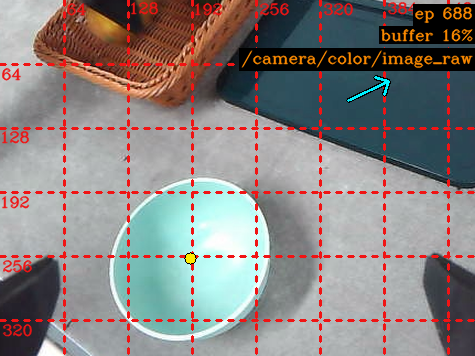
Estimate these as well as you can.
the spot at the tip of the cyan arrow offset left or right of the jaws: 13.2 cm to the right
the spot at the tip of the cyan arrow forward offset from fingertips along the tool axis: 33.6 cm
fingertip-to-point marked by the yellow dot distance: 29.7 cm
